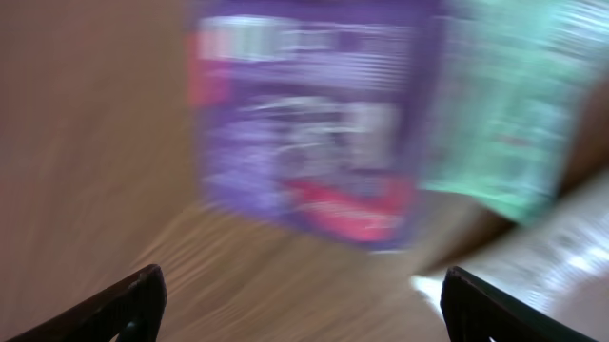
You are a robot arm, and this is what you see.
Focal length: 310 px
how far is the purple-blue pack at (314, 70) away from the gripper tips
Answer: roughly 13.9 centimetres
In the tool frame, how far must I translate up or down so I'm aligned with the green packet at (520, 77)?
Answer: 4.7 centimetres up
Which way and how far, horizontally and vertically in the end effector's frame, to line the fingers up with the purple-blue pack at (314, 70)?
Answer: 0.7 centimetres to the right and 4.7 centimetres up
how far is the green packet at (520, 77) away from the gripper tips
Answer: roughly 16.6 centimetres
